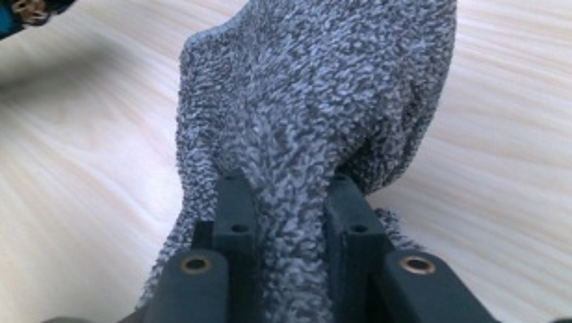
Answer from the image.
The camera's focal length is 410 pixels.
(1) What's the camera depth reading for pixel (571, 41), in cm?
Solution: 22.4
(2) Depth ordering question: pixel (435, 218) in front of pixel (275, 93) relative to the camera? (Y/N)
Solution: N
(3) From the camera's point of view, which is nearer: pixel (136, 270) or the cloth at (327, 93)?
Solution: cloth at (327, 93)
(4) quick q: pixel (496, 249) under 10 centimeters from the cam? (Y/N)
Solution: N
